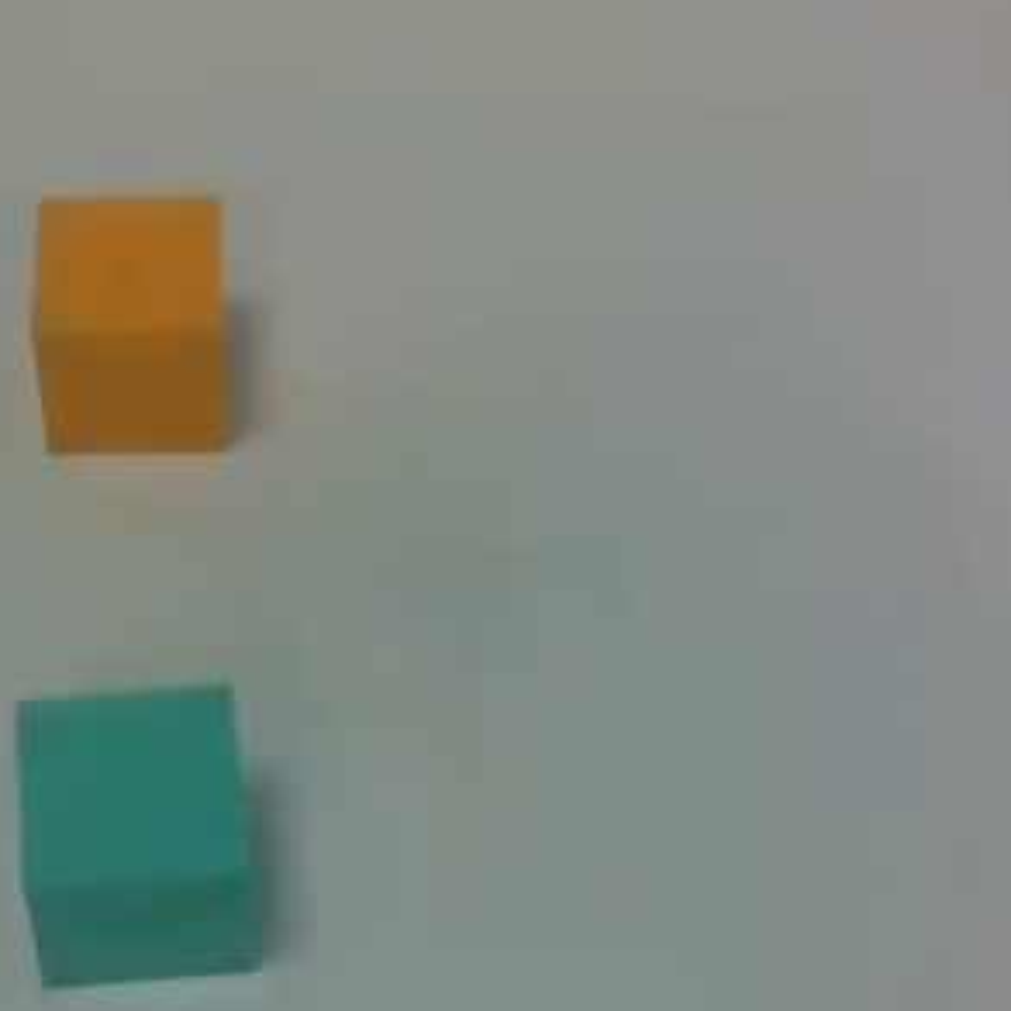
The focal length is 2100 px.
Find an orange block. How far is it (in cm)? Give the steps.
Pixel: (125, 315)
Opposite edges: (131, 198), (131, 450)
Apparent size = 450 - 198 = 252 px
Physical size ≈ 5.4 cm
Distance = focal length · physical size / apparent size = 2100 · 5.4 / 252 = 45.0 cm
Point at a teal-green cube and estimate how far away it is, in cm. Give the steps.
Pixel: (143, 878)
Opposite edges: (125, 696), (149, 978)
Apparent size = √((149 - 125)² + (978 - 696)²) = 283 px
Physical size ≈ 5.3 cm
Distance = focal length · physical size / apparent size = 2100 · 5.3 / 283 = 39.3 cm
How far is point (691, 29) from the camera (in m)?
0.566
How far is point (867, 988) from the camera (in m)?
0.398
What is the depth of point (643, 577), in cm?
45.6
